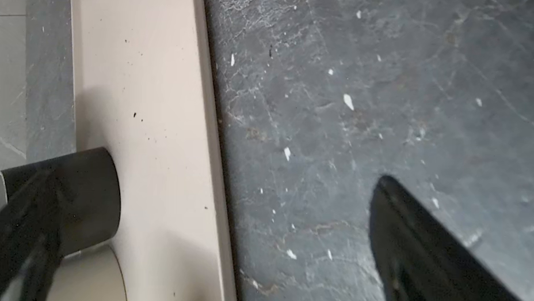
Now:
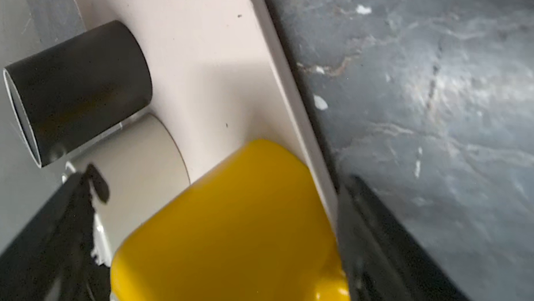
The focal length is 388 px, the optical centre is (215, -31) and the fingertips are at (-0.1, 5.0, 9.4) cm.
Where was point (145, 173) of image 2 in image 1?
out of view
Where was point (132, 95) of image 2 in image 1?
[99, 227]
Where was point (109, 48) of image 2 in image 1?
[92, 176]
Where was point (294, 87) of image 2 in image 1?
[233, 289]
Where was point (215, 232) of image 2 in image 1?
out of view
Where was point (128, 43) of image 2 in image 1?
[110, 175]
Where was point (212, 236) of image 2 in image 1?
out of view
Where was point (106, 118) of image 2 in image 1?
[71, 243]
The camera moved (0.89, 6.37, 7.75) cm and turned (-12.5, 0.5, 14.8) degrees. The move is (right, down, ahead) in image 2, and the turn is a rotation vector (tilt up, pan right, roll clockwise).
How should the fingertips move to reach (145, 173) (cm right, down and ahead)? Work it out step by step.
In image 1: out of view, so can't triangulate
Depth ~ 31.0 cm
Right of the camera ~ -5.5 cm
Down from the camera ~ 15.2 cm
Offset = (right, down, depth) - fingertips = (-5.5, 15.2, 31.0) - (-0.1, 5.0, 9.4) = (-5.4, 10.2, 21.6) cm
Between the fingers? no
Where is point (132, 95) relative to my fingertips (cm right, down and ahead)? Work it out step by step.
In image 1: (99, 227)
Lens distortion: small, but non-square pixels can throw off triangulation
Depth ~ 32.7 cm
Right of the camera ~ -6.9 cm
Down from the camera ~ 9.9 cm
Offset = (right, down, depth) - fingertips = (-6.9, 9.9, 32.7) - (-0.1, 5.0, 9.4) = (-6.8, 4.9, 23.3) cm
Between the fingers? no
